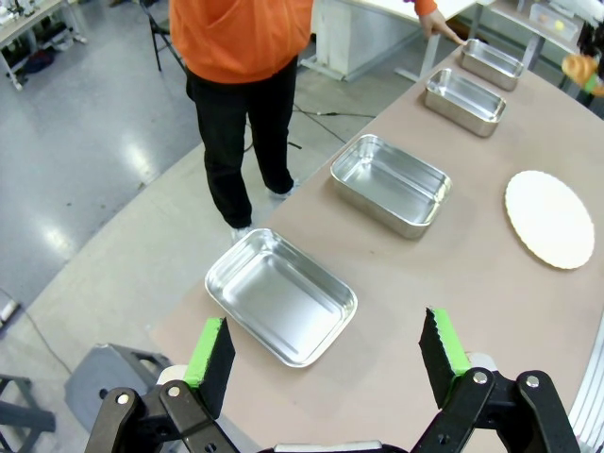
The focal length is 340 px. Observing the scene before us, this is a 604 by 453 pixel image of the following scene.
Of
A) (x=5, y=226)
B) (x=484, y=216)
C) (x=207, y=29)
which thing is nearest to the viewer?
(x=484, y=216)

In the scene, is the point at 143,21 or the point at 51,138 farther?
the point at 143,21

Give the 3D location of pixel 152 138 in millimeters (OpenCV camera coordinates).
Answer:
(-955, -597, 1994)

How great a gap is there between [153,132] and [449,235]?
6.628 feet

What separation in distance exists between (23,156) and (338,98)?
244.3 cm

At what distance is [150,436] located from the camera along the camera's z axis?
0.086 meters

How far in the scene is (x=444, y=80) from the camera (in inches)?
28.53

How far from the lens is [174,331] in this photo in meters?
0.458

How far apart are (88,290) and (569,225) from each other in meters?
1.884

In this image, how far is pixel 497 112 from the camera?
67.2 centimetres

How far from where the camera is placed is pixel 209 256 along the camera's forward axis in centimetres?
156.3

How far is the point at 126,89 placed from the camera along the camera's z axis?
7.584 feet

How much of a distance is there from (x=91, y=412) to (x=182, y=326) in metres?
0.657

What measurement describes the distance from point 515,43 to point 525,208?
3.285m

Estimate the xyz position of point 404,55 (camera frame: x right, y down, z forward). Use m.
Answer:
(0.819, -1.407, 2.401)

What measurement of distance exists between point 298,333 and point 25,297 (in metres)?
1.828

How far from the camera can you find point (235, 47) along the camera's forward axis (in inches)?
28.39

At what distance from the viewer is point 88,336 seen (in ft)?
4.437

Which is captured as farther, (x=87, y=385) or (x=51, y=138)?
(x=51, y=138)

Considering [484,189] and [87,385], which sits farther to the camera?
[87,385]

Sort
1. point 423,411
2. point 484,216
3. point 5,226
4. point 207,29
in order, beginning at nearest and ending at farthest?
point 423,411
point 484,216
point 207,29
point 5,226

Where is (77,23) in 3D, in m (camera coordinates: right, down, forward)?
(-2.792, -2.598, 3.022)

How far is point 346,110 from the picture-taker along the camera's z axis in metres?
2.037
